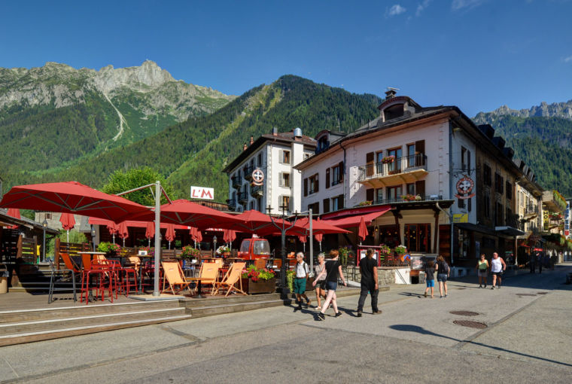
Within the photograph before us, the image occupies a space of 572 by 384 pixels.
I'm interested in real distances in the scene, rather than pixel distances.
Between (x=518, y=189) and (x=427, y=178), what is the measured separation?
2249cm

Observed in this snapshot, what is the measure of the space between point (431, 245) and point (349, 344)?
18.7m

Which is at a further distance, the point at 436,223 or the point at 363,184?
the point at 363,184

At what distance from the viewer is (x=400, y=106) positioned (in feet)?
91.9

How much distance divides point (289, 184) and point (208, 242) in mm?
12086

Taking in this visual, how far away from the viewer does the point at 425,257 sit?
886 inches

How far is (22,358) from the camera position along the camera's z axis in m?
5.96

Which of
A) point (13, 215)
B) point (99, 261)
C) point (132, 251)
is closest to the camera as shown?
point (99, 261)

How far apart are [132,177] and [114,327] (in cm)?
5259

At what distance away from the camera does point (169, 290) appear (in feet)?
40.0

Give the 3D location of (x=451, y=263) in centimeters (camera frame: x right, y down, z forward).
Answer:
(971, 416, 2358)

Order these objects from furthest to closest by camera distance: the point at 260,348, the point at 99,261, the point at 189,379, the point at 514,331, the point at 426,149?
1. the point at 426,149
2. the point at 99,261
3. the point at 514,331
4. the point at 260,348
5. the point at 189,379

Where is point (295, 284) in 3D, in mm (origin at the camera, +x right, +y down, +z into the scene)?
(272, 2684, 11633)

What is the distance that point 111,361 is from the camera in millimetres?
5938

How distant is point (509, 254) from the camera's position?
33.3m

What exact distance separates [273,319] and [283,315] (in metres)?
0.61

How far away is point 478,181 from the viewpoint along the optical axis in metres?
28.4

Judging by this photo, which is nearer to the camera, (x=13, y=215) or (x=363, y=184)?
(x=13, y=215)

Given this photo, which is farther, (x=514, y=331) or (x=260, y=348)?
(x=514, y=331)

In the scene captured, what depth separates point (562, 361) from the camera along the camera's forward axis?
605 centimetres

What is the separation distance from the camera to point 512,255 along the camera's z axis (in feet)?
113

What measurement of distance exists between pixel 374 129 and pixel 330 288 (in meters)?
19.1

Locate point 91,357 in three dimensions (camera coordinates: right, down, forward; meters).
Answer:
(-2.95, 2.51, 6.12)
